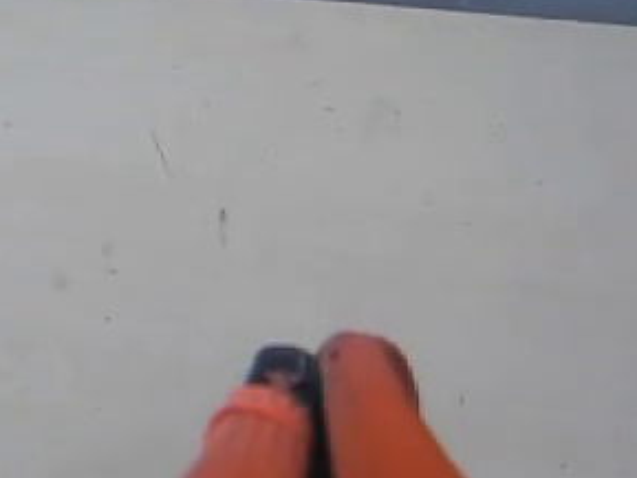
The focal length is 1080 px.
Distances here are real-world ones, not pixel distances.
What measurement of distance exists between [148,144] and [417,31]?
179 mm

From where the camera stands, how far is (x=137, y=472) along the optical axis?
0.46 metres

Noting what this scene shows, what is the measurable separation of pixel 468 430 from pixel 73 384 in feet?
0.56

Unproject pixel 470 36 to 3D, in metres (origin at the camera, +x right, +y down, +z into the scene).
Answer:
(0.091, -0.121, 0.639)

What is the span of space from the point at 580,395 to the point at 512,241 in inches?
3.46

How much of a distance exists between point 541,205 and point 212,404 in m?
0.20

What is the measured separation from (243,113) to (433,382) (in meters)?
0.19

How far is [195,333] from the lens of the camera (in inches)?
19.61

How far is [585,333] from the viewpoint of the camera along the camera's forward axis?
1.661 feet

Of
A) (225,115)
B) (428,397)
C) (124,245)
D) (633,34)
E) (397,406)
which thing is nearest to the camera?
(397,406)

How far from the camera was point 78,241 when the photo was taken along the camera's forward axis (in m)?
0.53

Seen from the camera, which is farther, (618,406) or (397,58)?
(397,58)

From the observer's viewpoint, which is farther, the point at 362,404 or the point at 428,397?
the point at 428,397

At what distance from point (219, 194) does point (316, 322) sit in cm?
9.2

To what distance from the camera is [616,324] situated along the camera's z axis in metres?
0.51

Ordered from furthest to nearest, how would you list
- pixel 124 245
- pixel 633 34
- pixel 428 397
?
pixel 633 34
pixel 124 245
pixel 428 397

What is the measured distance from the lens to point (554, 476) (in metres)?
0.46

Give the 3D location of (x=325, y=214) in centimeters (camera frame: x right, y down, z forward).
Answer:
(0.3, -1.2, 54.6)

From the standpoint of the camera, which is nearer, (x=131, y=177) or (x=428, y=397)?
(x=428, y=397)

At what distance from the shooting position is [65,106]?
587mm

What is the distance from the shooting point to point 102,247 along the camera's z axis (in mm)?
528

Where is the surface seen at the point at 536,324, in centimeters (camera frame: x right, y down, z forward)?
(10.1, 3.9, 50.9)

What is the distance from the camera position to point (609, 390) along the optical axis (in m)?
0.49
